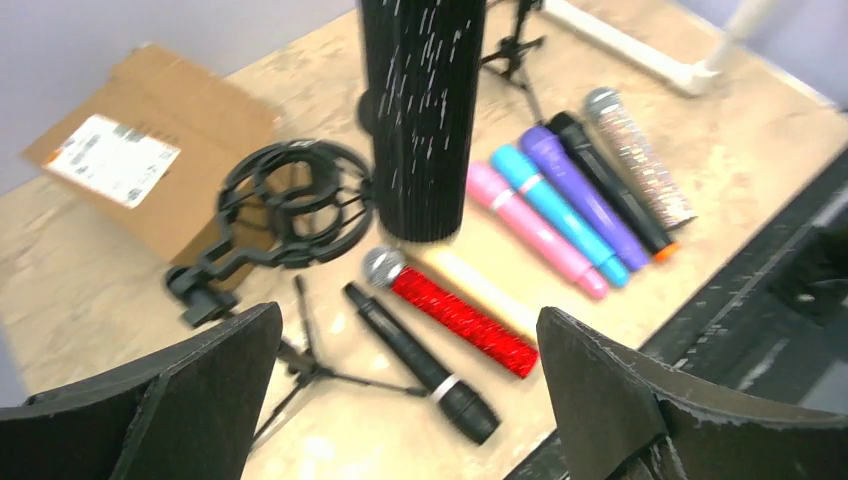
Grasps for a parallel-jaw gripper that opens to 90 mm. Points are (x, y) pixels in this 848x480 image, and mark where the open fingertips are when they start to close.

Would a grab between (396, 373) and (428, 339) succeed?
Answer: Yes

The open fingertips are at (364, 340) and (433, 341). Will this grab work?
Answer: Yes

